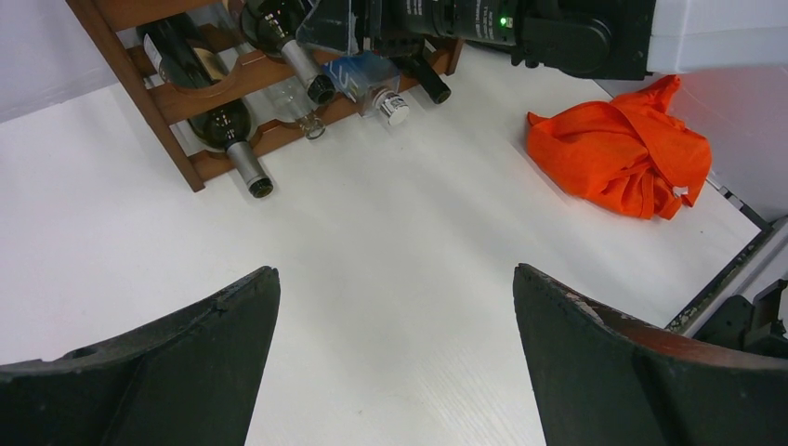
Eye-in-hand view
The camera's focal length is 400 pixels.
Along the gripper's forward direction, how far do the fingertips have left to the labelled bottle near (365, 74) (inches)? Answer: 15.4 inches.
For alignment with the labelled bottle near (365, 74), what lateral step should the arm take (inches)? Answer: Left 1.5 inches.
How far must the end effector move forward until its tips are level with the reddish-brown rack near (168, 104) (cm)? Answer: 26.4 centimeters.
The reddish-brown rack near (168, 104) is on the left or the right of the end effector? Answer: Left.
